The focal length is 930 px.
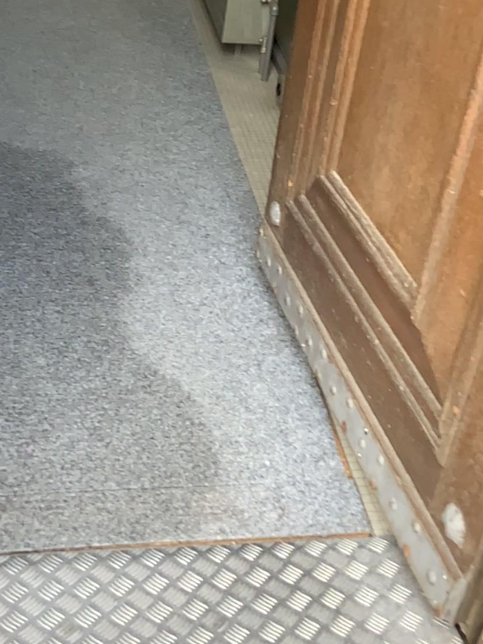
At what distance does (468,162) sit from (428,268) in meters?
0.22

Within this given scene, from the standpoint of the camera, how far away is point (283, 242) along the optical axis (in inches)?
89.0

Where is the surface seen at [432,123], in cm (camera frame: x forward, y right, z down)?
(151, 31, -32)

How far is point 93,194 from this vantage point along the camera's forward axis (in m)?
2.74

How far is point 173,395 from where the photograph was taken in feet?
6.93

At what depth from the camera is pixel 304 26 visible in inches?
76.1

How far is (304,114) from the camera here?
79.6 inches

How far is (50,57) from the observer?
345cm

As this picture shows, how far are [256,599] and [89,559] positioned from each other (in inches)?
12.2

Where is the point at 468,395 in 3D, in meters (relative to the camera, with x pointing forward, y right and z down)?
(1.48, 0.35, 0.11)

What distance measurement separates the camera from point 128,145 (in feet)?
9.80

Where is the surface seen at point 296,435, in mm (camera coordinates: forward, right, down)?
(2052, 117, 244)

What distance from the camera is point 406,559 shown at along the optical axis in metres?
1.75

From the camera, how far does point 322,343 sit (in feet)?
6.72

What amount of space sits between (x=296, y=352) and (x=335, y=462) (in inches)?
13.6

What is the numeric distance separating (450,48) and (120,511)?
3.43ft

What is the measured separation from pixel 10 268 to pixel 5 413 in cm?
53
